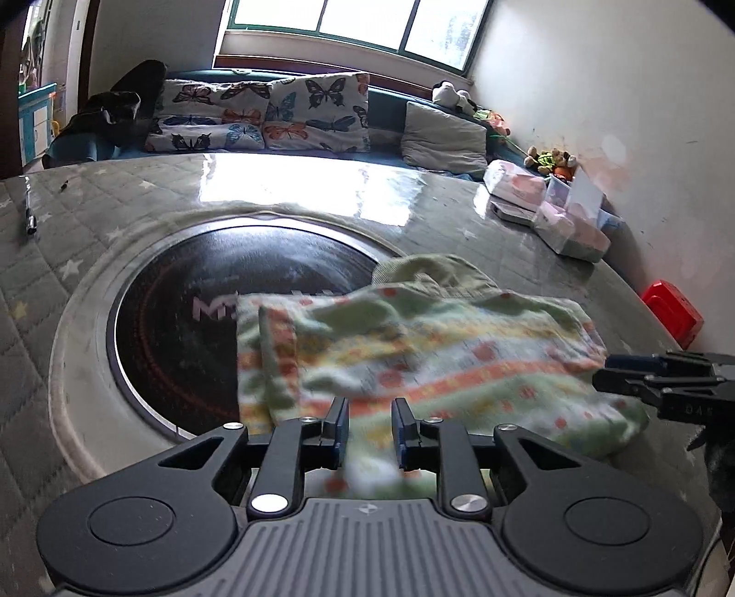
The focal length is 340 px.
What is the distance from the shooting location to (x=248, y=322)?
21.2 cm

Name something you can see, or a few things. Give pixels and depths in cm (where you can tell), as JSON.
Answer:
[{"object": "quilted grey table cover", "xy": [41, 285]}, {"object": "pen", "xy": [30, 221]}, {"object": "round black inset", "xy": [193, 321], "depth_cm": 20.8}]

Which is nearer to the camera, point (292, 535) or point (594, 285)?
point (292, 535)

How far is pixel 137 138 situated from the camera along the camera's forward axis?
114.5cm

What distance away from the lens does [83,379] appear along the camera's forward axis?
14.9cm

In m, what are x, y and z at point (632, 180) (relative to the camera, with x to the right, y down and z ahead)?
(1.466, -0.808, 1.352)

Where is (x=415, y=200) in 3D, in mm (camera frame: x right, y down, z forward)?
(64, -174, 453)

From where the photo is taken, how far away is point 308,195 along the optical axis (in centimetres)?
38.1

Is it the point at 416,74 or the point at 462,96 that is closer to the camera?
the point at 462,96

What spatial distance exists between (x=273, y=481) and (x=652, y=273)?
1997 millimetres

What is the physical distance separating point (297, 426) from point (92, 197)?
0.396 metres

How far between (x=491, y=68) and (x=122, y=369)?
10.405 ft

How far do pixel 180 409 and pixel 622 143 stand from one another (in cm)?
224.4

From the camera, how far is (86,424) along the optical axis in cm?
13.2

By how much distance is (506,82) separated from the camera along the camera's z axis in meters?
2.037

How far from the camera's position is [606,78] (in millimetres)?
1289

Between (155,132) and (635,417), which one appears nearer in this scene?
(635,417)

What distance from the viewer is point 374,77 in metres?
1.874
